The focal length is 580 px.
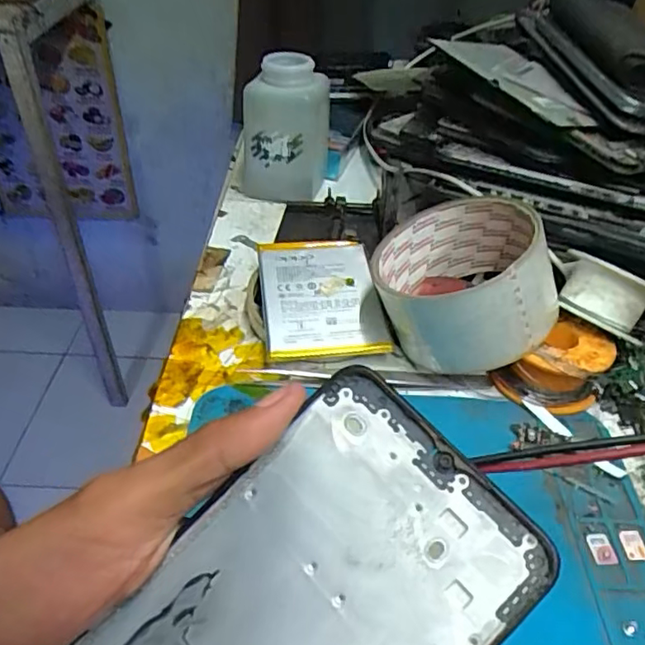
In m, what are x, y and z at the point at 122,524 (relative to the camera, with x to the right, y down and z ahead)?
(-0.049, 0.050, 0.143)

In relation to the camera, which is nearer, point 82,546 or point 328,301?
point 82,546

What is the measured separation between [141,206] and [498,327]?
1638 mm

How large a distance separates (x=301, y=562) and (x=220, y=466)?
32 millimetres

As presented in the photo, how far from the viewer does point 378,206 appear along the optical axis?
0.421 m

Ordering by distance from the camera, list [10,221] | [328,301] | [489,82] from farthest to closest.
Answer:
[10,221] → [489,82] → [328,301]

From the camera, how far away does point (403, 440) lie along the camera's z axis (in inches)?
6.00

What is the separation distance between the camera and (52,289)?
1683 millimetres

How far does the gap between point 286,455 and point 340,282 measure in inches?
7.15

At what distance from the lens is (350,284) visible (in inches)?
12.91

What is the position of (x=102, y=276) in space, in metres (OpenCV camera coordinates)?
(-0.678, -0.143, 1.799)

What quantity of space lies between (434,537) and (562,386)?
0.546ft

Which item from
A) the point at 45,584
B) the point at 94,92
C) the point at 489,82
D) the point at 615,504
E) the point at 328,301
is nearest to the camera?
the point at 45,584

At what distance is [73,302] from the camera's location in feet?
5.525

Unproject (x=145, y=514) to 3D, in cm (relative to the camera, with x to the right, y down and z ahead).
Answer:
(-4.4, 4.8, 14.6)

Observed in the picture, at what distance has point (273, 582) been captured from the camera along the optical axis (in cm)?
14.8

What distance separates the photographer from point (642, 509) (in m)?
0.250

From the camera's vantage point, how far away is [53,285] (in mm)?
1680

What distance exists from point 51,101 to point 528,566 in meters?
1.627

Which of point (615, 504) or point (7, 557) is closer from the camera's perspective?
point (7, 557)

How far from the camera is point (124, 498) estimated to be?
0.479 ft

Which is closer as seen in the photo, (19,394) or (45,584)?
(45,584)

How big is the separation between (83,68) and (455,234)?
1.381m
